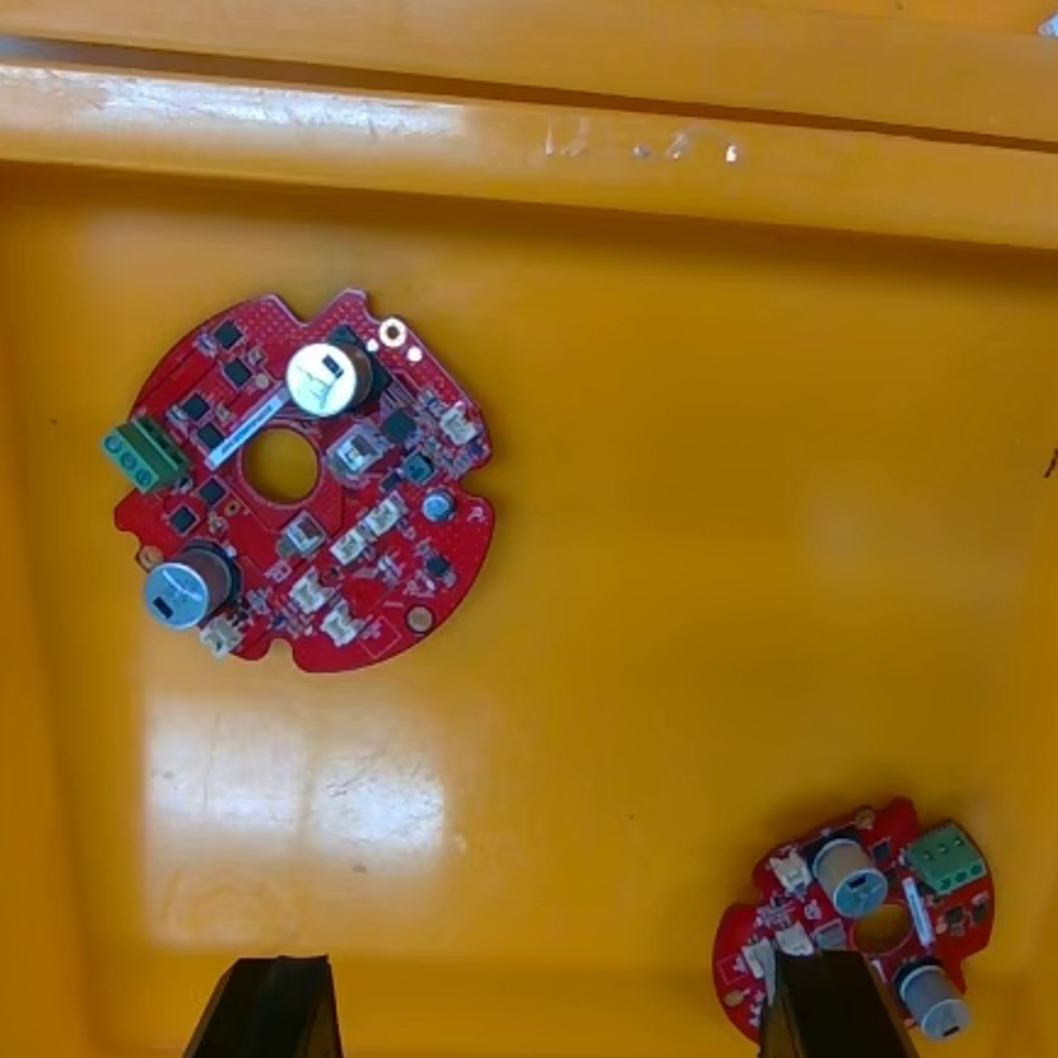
If I'm looking through this camera, how far away is the round red circuit board at (386, 532)? Answer: 23.4 cm
how wide the round red circuit board at (386, 532) is? Answer: 9.1 cm
